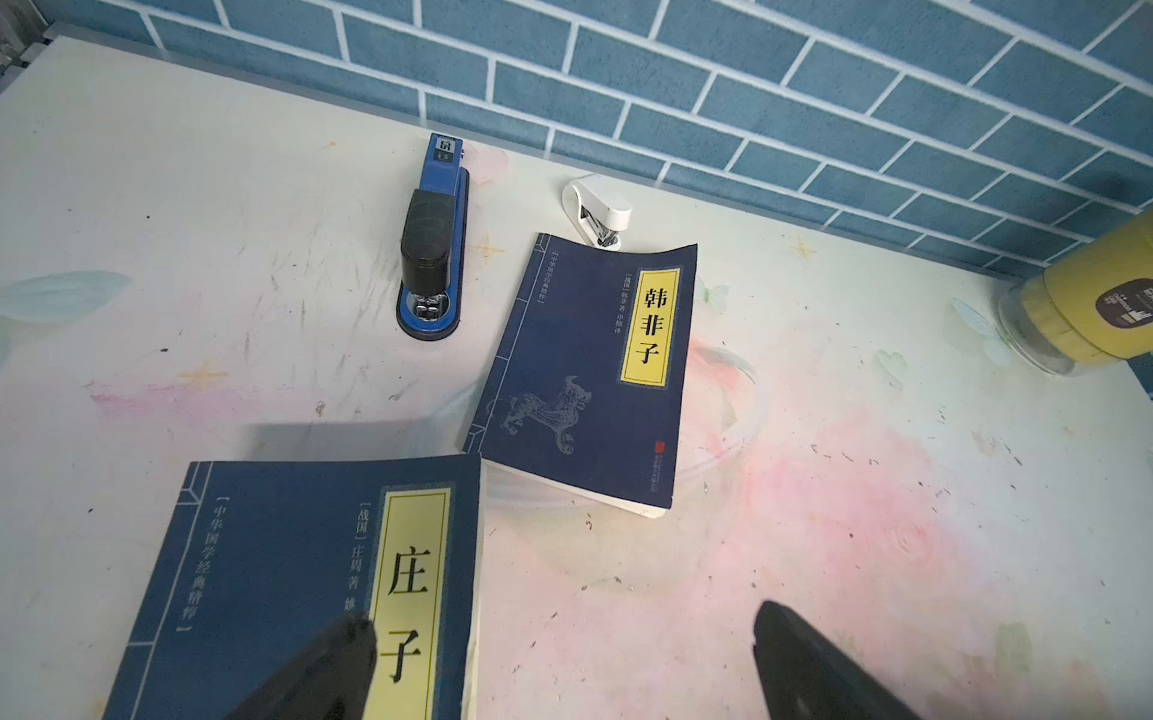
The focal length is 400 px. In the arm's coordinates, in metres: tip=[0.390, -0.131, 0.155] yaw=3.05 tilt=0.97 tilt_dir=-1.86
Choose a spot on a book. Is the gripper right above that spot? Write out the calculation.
Book: pixel (578, 411)
Spot straight below the gripper: (493, 609)
Offset right in the picture: about 0.046 m
Offset up in the picture: about 0.108 m
Picture right, in the arm's axes = (cos(yaw), sin(yaw)) = (cos(3.05), sin(3.05)) = (-0.996, 0.091)
Picture up, in the arm's axes = (-sin(yaw), cos(yaw)) = (-0.091, -0.996)
Move = offset right * picture right + offset up * picture up = 0.046 * (-0.996, 0.091) + 0.108 * (-0.091, -0.996) = (-0.056, -0.103) m
Goal = tip + move = (0.390, -0.131) + (-0.056, -0.103) = (0.334, -0.234) m
Distance to move = sqrt((-0.056)^2 + (-0.103)^2) = 0.117 m
Lined up (within 0.02 m)? 0.117 >= 0.02, so no
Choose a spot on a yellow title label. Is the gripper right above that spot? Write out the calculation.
Yellow title label: pixel (654, 306)
Spot straight below the gripper: (493, 609)
Offset right in the picture: about 0.101 m
Offset up in the picture: about 0.183 m
Picture right, in the arm's axes = (cos(yaw), sin(yaw)) = (cos(3.05), sin(3.05)) = (-0.996, 0.091)
Picture up, in the arm's axes = (-sin(yaw), cos(yaw)) = (-0.091, -0.996)
Move = offset right * picture right + offset up * picture up = 0.101 * (-0.996, 0.091) + 0.183 * (-0.091, -0.996) = (-0.117, -0.173) m
Goal = tip + move = (0.390, -0.131) + (-0.117, -0.173) = (0.273, -0.304) m
Distance to move = sqrt((-0.117)^2 + (-0.173)^2) = 0.209 m
Lined up (within 0.02 m)? 0.209 >= 0.02, so no
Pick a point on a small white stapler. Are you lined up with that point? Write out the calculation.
Small white stapler: pixel (598, 211)
Spot straight below the gripper: (493, 609)
Offset right in the picture: about 0.060 m
Offset up in the picture: about 0.260 m
Picture right, in the arm's axes = (cos(yaw), sin(yaw)) = (cos(3.05), sin(3.05)) = (-0.996, 0.091)
Picture up, in the arm's axes = (-sin(yaw), cos(yaw)) = (-0.091, -0.996)
Move = offset right * picture right + offset up * picture up = 0.060 * (-0.996, 0.091) + 0.260 * (-0.091, -0.996) = (-0.083, -0.254) m
Goal = tip + move = (0.390, -0.131) + (-0.083, -0.254) = (0.307, -0.385) m
Distance to move = sqrt((-0.083)^2 + (-0.254)^2) = 0.267 m
Lined up (within 0.02 m)? 0.267 >= 0.02, so no
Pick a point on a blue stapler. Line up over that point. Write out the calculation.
Blue stapler: pixel (438, 206)
Spot straight below the gripper: (493, 609)
Offset right in the picture: about -0.055 m
Offset up in the picture: about 0.206 m
Picture right, in the arm's axes = (cos(yaw), sin(yaw)) = (cos(3.05), sin(3.05)) = (-0.996, 0.091)
Picture up, in the arm's axes = (-sin(yaw), cos(yaw)) = (-0.091, -0.996)
Move = offset right * picture right + offset up * picture up = -0.055 * (-0.996, 0.091) + 0.206 * (-0.091, -0.996) = (0.036, -0.210) m
Goal = tip + move = (0.390, -0.131) + (0.036, -0.210) = (0.426, -0.341) m
Distance to move = sqrt(0.036^2 + (-0.210)^2) = 0.213 m
Lined up before the move (within 0.02 m)? 0.213 >= 0.02, so no
